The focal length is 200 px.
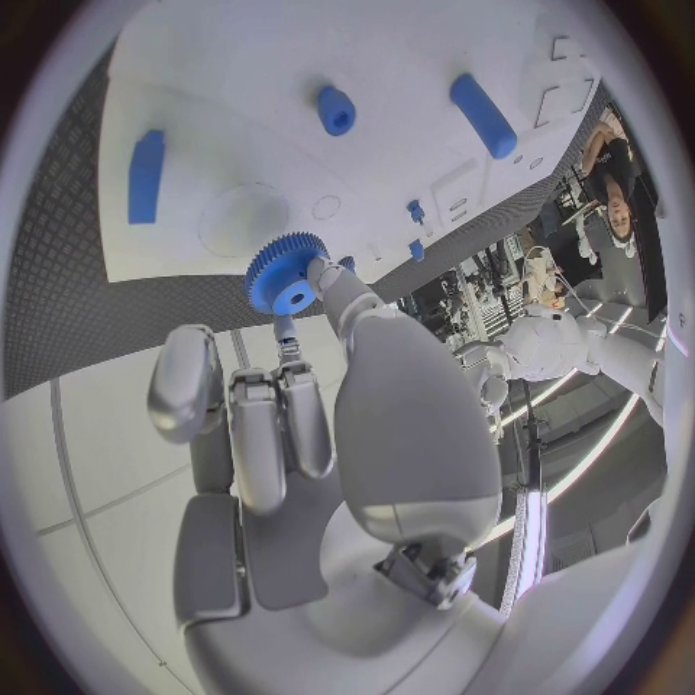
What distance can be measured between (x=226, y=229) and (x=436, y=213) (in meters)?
0.237

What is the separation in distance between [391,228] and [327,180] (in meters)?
0.122

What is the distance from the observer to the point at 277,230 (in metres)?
0.142

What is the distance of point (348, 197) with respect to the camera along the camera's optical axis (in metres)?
0.139

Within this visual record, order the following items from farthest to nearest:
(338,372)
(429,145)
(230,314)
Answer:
1. (338,372)
2. (230,314)
3. (429,145)

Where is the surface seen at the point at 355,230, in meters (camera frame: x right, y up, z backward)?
(0.016, 0.098, -0.190)

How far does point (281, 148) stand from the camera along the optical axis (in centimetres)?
8.0

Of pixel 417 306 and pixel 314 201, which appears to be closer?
pixel 314 201

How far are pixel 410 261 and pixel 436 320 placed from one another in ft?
5.363

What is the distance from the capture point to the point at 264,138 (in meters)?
0.070

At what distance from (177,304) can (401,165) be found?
229 millimetres

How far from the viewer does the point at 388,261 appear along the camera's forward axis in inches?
12.28

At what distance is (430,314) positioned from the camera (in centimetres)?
179.3

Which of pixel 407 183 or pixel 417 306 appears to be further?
pixel 417 306

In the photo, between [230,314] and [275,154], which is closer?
[275,154]

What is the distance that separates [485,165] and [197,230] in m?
0.260

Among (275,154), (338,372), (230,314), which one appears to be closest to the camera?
(275,154)

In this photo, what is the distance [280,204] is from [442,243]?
337mm

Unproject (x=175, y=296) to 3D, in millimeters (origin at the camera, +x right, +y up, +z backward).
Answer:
(-156, 39, -144)

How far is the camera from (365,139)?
0.301 ft

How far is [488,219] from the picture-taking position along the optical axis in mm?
288

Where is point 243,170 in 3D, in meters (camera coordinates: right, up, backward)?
(-0.052, 0.077, -0.081)

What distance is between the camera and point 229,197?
0.092 m
